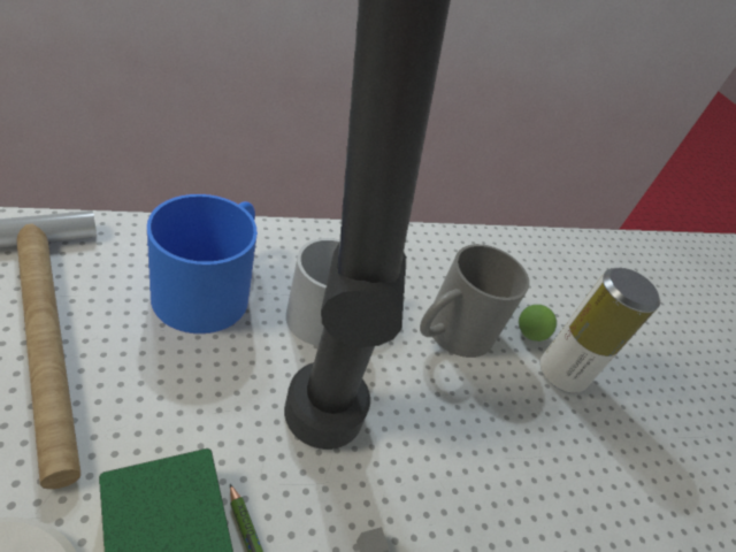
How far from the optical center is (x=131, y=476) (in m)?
0.365

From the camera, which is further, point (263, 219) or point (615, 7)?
point (615, 7)

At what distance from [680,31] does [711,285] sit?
49.6 centimetres

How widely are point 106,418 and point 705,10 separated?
1100mm

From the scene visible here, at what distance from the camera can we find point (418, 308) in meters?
0.594

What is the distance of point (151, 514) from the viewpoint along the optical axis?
13.84 inches

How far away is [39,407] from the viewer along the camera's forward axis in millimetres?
398

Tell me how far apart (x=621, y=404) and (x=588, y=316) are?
12.8cm

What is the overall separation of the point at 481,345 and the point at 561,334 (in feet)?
0.258

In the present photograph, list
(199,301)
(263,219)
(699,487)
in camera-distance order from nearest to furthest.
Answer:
(199,301), (699,487), (263,219)

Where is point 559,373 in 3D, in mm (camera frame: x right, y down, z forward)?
(189, 96, 545)

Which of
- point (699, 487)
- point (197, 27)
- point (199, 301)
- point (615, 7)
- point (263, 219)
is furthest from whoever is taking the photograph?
point (615, 7)

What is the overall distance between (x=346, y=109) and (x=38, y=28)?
1.485 feet

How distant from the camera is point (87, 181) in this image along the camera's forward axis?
3.025ft

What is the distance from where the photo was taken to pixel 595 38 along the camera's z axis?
94.3 centimetres

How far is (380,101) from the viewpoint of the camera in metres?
0.257

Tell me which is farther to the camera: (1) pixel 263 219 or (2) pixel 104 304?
(1) pixel 263 219

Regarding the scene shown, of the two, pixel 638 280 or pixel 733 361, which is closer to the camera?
pixel 638 280

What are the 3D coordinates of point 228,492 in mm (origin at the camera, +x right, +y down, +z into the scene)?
(-104, 161, 410)

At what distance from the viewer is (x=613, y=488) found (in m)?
0.492

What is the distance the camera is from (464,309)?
0.521 m

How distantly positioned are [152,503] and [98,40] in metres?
0.672

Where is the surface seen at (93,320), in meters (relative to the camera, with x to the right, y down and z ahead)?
(-0.242, 0.039, 0.488)
